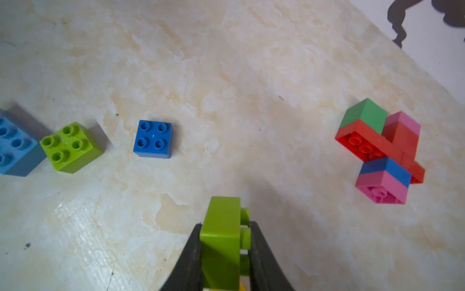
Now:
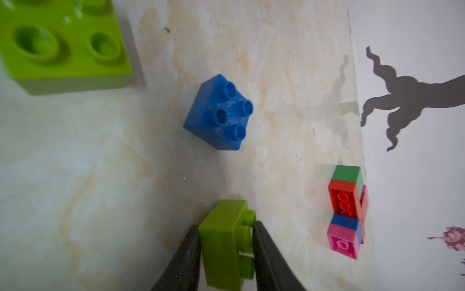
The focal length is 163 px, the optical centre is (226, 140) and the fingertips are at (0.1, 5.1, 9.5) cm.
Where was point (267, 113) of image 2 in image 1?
[208, 115]
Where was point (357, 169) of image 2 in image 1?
[363, 102]
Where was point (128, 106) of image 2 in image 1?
[108, 160]
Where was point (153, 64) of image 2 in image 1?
[114, 134]
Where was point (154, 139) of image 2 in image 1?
[124, 169]
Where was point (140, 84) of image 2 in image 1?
[111, 147]
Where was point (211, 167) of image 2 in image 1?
[167, 170]
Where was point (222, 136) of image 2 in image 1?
[150, 152]
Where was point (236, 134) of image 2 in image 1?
[155, 147]
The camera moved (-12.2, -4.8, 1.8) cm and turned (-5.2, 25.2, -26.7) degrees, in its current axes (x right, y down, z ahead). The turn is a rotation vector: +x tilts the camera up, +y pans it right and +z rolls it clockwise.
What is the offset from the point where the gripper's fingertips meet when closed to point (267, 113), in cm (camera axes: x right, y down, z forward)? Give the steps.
Same point in image 1: (208, 115)
Lens distortion: small
Without the rotation = (208, 115) rotated by (5.2, -25.2, 26.7) degrees = (148, 70)
Shift in x = 148 - 267 = -119 px
Pixels from centre = 148 - 226 = -78 px
Depth = (focal length · move right - pixels from centre · move ahead) / shift = (163 · (-12.2) - (-78) · 1.8) / (-119) = (-1988.6 - (-140.4)) / (-119) = -1848.2 / (-119) = 15.5 cm
Right of the camera ≈ 3.9 cm
Down from the camera ≈ -2.4 cm
From the fingertips = (right, down, depth) - fingertips = (3.9, -2.4, 15.5) - (0.1, 5.1, 9.5) = (3.8, -7.5, 6.0) cm
Between the fingers? no
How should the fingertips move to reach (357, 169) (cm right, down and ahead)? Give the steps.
Same point in image 1: (363, 102)
Lens distortion: small
Without the rotation = (363, 102) rotated by (5.2, -25.2, 26.7) degrees = (276, 135)
Shift in x = 276 - 357 = -81 px
Pixels from centre = 276 - 226 = 50 px
Depth = (focal length · move right - pixels from centre · move ahead) / shift = (163 · (-12.2) - 50 · 1.8) / (-81) = (-1988.6 - 90) / (-81) = -2078.6 / (-81) = 25.7 cm
Right of the camera ≈ 20.7 cm
Down from the camera ≈ 4.3 cm
From the fingertips = (right, down, depth) - fingertips = (20.7, 4.3, 25.7) - (0.1, 5.1, 9.5) = (20.6, -0.8, 16.2) cm
Between the fingers? no
